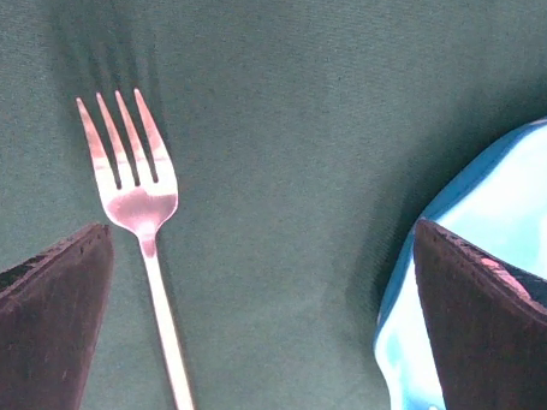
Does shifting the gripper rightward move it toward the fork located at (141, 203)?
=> No.
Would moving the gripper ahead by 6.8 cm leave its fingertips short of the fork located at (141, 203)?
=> No.
